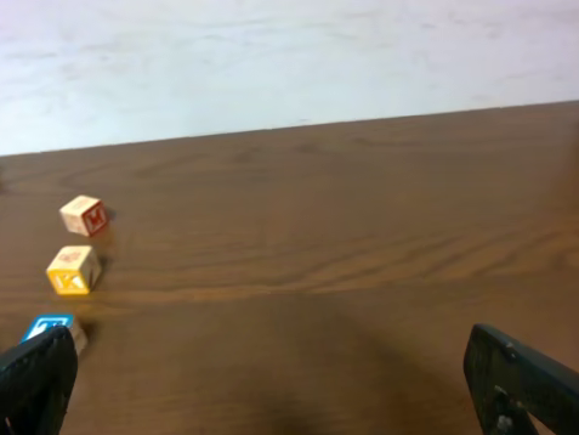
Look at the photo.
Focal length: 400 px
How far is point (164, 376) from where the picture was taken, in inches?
10.6 inches
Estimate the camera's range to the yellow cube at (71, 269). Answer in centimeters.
31.8 centimeters
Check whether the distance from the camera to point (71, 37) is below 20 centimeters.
no
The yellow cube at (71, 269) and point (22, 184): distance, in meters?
0.261 meters
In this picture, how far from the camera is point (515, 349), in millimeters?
82 millimeters
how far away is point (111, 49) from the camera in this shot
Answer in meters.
0.500 meters
